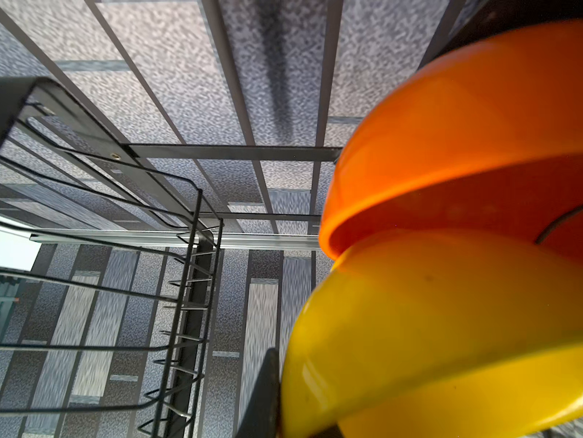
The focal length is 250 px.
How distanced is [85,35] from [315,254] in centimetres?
61.3

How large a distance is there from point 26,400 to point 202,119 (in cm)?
84.7

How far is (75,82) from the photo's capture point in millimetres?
252

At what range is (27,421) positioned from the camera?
1.927 ft

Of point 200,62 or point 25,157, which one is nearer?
point 200,62

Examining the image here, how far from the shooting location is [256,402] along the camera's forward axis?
0.223 ft

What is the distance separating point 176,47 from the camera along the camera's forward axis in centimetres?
21.6

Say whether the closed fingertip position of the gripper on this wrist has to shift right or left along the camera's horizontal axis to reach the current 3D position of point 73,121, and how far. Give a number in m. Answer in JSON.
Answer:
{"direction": "left", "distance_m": 0.105}

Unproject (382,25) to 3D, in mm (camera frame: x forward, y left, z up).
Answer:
(192, -69, 139)

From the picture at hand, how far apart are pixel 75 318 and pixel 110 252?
0.186m

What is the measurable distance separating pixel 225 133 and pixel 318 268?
0.477 meters

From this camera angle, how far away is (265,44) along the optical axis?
21.0 cm

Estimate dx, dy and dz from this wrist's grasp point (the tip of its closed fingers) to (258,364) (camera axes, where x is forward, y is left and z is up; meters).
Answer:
(0.526, 0.083, -0.296)

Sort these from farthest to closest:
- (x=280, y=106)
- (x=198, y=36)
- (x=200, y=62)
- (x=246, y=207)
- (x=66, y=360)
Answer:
(x=66, y=360), (x=246, y=207), (x=280, y=106), (x=200, y=62), (x=198, y=36)

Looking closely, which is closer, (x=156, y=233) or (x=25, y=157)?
(x=25, y=157)

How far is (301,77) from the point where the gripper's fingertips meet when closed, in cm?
22.8

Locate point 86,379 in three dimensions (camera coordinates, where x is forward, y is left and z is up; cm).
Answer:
(61.6, 53.3, -38.8)

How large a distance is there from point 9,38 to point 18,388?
2.715ft

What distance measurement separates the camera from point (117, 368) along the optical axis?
2.045ft

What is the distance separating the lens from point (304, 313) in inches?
3.21

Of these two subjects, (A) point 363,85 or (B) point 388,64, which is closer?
(B) point 388,64

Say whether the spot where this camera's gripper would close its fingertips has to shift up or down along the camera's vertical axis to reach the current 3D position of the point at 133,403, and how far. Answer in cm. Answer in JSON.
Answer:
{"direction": "down", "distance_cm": 37.9}

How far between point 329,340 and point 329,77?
0.233 metres

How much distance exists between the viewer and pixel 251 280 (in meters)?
0.693

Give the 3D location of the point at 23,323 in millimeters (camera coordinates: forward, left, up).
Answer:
(667, 760, -275)

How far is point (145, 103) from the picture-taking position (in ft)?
0.900

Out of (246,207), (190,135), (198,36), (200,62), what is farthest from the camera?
(246,207)
